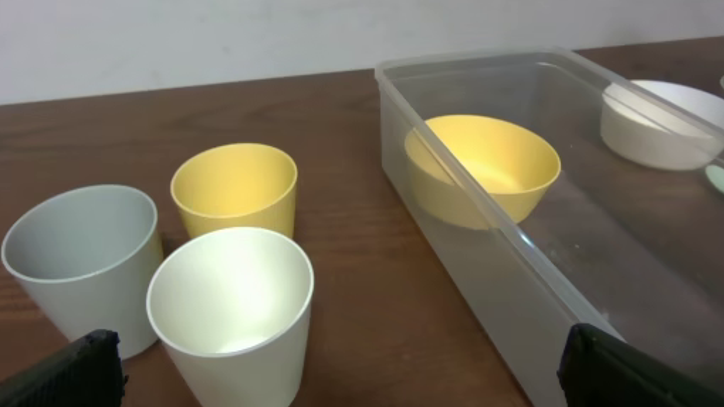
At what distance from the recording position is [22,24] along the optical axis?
0.466m

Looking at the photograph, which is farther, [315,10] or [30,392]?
[315,10]

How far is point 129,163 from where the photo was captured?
428mm

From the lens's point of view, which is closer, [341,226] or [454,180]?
[454,180]

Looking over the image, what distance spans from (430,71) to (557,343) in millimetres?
259

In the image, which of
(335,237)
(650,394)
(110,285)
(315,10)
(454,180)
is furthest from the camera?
(315,10)

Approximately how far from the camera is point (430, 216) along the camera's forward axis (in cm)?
32.7

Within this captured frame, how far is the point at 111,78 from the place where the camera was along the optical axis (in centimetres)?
52.6

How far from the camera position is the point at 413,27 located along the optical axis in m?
0.594

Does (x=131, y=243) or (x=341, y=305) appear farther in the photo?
(x=341, y=305)

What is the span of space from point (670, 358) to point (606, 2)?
54.1 cm

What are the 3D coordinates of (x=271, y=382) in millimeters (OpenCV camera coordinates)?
(-42, 82, 211)

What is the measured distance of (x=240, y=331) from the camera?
10.53 inches

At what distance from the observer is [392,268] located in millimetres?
336

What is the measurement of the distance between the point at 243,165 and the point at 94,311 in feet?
0.416

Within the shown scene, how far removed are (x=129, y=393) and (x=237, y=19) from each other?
16.72 inches

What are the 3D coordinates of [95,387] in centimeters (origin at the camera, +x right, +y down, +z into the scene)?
(-4.9, 3.4, 8.3)

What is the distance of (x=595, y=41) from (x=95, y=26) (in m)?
0.668

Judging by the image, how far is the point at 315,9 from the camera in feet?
1.785

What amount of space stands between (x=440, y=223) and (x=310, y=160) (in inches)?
6.81

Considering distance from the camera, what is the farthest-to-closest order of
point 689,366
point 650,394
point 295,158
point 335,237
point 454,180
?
point 295,158, point 335,237, point 689,366, point 454,180, point 650,394

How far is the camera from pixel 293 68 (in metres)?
0.583

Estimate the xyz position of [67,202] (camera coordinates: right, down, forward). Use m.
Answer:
(-0.170, -0.001, 0.254)
